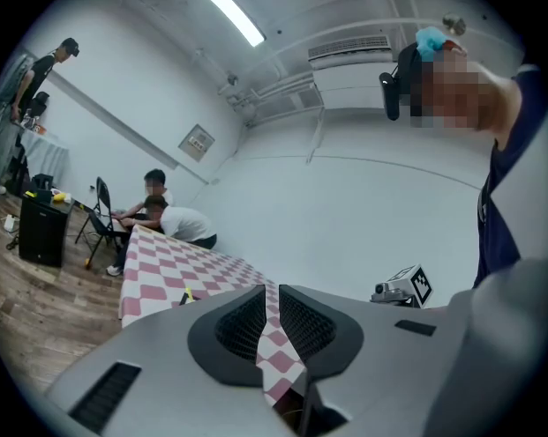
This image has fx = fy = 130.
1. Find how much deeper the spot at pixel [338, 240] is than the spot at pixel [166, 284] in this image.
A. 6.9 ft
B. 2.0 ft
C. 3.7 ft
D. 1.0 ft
B. 2.0 ft
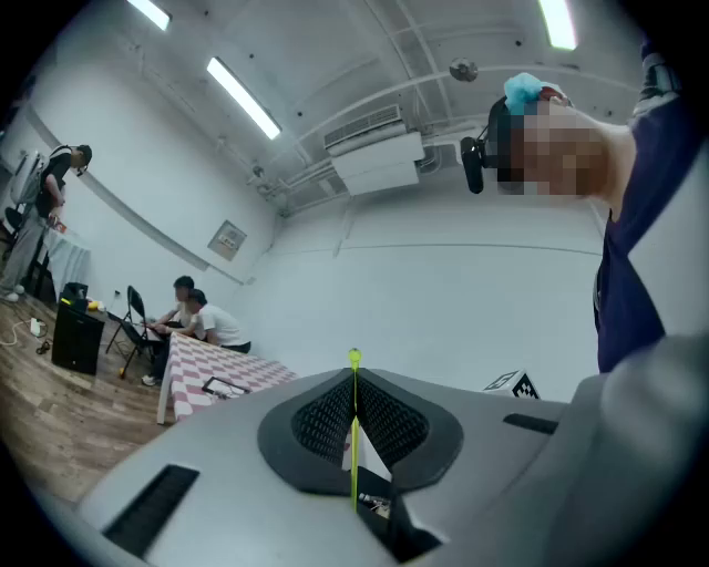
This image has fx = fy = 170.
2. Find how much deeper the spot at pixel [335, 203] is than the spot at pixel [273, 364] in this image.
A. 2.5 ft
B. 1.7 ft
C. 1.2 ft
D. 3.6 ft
D. 3.6 ft
